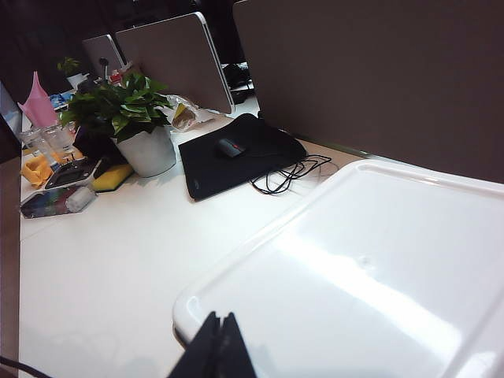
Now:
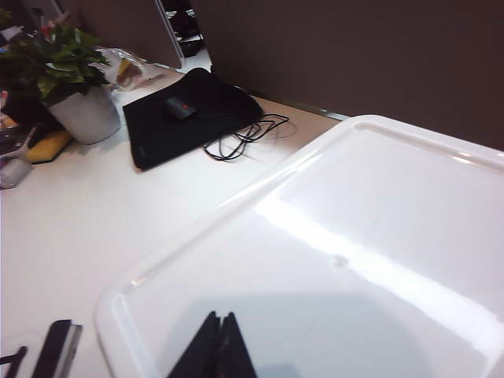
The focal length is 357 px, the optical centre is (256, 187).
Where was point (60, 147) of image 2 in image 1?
[122, 179]
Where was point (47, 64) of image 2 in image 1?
[122, 106]
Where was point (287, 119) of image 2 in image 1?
[329, 159]
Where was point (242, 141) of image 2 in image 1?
[287, 178]
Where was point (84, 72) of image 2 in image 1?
[152, 114]
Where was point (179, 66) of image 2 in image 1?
[229, 112]
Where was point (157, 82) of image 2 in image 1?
[208, 125]
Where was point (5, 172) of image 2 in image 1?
[74, 197]
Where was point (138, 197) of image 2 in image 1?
[192, 223]
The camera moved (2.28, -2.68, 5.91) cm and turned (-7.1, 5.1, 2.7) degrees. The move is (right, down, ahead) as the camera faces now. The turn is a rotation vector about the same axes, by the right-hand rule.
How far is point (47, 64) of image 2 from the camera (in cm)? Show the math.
Match in image 1: (122, 106)
Lens distortion: small
With the camera's turn undone = (122, 106) rotated by (7.1, -5.1, -2.7) degrees = (73, 61)
Shift in x = 73 - 47 = 26 px
Pixels from centre = 73 - 256 = -183 px
Depth = (focal length * move right - pixels from centre * move ahead) / shift = (357 * 2.28 - (-183) * 5.91) / 26 = (813.96 - (-1081.53)) / 26 = 1895.49 / 26 = 72.9 cm
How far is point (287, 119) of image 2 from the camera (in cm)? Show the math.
Match in image 1: (329, 159)
Lens distortion: small
With the camera's turn undone = (329, 159) rotated by (7.1, -5.1, -2.7) degrees = (295, 112)
Shift in x = 295 - 287 = 8 px, too small to triangulate
Depth: about 72.7 cm
